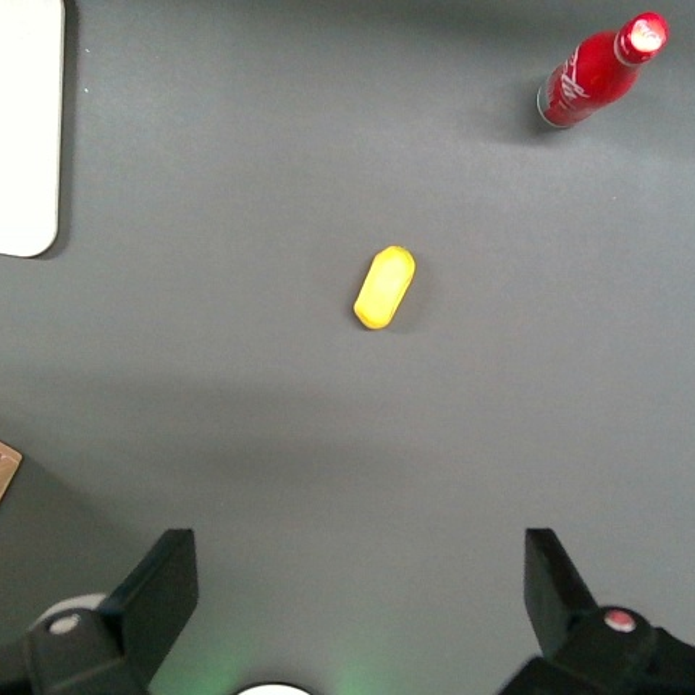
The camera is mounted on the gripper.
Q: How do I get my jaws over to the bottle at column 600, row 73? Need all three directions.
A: Head 16.2 centimetres right, 22.0 centimetres up and 28.0 centimetres forward.
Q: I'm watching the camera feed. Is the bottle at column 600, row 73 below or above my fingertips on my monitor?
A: In the photo, the bottle at column 600, row 73 is above the fingertips.
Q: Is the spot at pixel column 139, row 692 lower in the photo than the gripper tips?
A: Yes.
